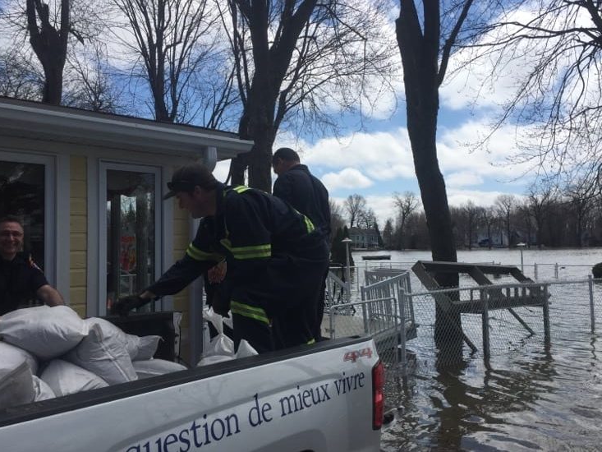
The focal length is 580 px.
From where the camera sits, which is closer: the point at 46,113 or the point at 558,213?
the point at 46,113

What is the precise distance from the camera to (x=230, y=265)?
311 centimetres

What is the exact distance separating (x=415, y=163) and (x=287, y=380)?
835 centimetres

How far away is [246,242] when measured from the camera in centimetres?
286

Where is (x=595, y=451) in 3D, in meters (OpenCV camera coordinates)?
(2.42, 1.85, 4.73)

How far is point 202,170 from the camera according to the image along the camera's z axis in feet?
9.86

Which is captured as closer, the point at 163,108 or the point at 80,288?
the point at 80,288

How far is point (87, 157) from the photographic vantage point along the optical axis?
5.06 metres

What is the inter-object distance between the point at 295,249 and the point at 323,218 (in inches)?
56.0

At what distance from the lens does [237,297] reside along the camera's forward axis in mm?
2909

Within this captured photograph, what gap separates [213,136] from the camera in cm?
537

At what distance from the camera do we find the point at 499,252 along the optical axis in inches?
2327

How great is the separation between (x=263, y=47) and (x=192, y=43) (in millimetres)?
8028

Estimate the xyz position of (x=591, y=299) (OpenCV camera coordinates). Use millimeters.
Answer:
(5078, 1284, 10081)

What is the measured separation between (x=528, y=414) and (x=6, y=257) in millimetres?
4899

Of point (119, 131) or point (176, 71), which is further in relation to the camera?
point (176, 71)

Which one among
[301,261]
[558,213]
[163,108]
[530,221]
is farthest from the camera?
[530,221]

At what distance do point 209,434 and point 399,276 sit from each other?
6448 millimetres

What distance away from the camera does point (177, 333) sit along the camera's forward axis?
4193 mm

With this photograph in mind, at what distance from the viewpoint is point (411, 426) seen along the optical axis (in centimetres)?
545

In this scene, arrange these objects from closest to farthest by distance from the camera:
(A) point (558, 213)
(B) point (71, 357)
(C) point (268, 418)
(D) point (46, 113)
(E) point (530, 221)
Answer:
1. (C) point (268, 418)
2. (B) point (71, 357)
3. (D) point (46, 113)
4. (A) point (558, 213)
5. (E) point (530, 221)

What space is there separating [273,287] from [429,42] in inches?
318

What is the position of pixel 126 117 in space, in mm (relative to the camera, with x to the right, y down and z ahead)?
(-1470, -907, 4841)
